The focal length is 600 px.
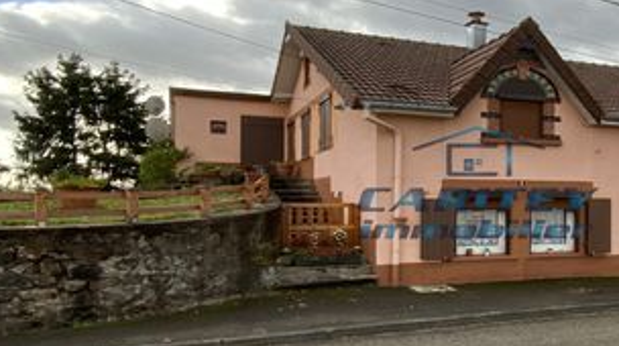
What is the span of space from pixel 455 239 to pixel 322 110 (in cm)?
579

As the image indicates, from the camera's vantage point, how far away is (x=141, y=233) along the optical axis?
34.7 feet

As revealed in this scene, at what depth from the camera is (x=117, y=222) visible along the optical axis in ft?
34.9

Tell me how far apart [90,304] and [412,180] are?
5835 millimetres

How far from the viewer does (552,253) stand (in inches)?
493

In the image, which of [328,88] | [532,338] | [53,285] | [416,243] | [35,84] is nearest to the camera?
[532,338]

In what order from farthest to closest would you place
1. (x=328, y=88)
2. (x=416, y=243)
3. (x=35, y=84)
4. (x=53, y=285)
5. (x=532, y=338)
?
(x=35, y=84), (x=328, y=88), (x=416, y=243), (x=53, y=285), (x=532, y=338)

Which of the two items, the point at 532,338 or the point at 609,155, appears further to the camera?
the point at 609,155

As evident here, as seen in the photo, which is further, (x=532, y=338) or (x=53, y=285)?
(x=53, y=285)

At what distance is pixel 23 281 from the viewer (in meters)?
10.0

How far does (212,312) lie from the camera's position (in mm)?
10566

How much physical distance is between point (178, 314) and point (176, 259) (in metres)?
0.89

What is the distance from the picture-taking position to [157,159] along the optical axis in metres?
21.8

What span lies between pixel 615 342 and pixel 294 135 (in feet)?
48.1

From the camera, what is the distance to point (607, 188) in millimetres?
12731

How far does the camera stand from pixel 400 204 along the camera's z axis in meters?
12.0

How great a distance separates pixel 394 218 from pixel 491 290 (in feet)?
7.92

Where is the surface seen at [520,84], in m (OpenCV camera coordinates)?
(4.58, -1.95, 12.56)

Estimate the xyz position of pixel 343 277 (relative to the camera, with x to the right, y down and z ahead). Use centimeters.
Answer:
(74, 207, 1210)

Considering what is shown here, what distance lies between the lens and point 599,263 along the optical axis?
1261 cm

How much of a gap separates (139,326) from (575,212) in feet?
29.5

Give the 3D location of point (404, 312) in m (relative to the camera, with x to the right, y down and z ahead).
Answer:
(1.56, 2.27, 9.70)

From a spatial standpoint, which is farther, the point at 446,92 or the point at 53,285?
the point at 446,92
